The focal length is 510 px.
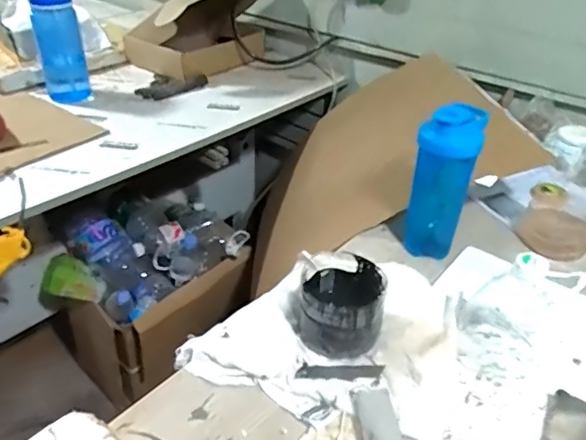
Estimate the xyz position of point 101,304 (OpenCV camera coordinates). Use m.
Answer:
(-0.493, 0.218, 1.306)

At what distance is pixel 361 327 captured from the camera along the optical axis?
57.9cm

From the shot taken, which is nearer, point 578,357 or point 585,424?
point 585,424

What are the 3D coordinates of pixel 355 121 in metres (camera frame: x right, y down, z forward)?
(0.144, -0.227, 1.168)

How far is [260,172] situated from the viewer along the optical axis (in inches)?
74.71

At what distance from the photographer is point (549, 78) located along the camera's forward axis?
48.04 inches

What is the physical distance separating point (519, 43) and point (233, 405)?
3.560 feet

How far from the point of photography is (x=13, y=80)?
1368 millimetres

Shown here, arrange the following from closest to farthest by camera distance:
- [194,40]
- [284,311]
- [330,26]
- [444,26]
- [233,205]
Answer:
[284,311], [444,26], [330,26], [194,40], [233,205]

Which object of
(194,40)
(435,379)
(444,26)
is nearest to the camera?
(435,379)

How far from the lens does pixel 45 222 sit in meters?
1.33

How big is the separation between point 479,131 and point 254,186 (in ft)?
4.25

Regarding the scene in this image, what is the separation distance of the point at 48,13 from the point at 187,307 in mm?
788

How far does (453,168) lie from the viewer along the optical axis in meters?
0.71

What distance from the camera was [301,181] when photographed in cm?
117.7

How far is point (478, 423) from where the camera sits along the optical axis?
0.55 meters

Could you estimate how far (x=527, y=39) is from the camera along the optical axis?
1201 mm

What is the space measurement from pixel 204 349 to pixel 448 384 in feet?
0.94

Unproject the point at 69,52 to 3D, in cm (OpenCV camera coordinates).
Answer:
(-56.9, -42.5, 129.2)

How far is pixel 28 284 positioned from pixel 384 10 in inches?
47.62

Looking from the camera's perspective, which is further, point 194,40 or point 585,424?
point 194,40

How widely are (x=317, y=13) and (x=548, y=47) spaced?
2.076 ft

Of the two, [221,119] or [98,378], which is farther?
[98,378]
